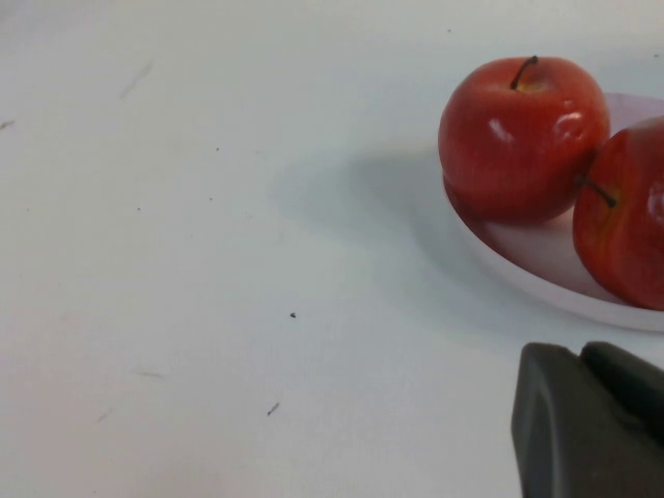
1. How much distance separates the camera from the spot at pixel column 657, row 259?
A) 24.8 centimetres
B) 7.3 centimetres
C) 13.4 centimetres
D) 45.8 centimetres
A) 24.8 centimetres
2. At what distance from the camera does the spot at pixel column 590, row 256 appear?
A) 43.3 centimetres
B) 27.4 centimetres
B) 27.4 centimetres
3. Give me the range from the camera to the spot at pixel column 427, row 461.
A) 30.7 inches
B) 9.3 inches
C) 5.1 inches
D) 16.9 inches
B) 9.3 inches
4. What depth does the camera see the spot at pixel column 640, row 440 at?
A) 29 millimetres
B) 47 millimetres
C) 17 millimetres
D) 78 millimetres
D) 78 millimetres
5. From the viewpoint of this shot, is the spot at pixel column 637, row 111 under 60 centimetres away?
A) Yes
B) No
A) Yes
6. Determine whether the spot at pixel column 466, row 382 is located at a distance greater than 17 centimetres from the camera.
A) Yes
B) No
A) Yes
